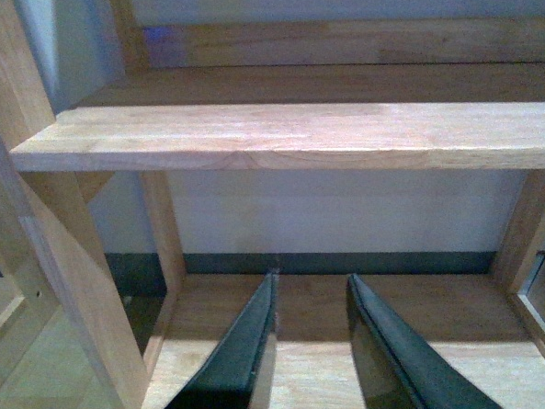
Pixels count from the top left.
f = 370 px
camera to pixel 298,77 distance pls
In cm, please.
Roughly 45.2 centimetres

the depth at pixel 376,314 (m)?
Roughly 0.080 metres

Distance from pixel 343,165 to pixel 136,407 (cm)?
Roughly 46.0 centimetres

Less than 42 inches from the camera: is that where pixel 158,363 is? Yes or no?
Yes

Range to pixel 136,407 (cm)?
Roughly 50.7 centimetres

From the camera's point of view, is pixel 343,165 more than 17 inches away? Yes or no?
No

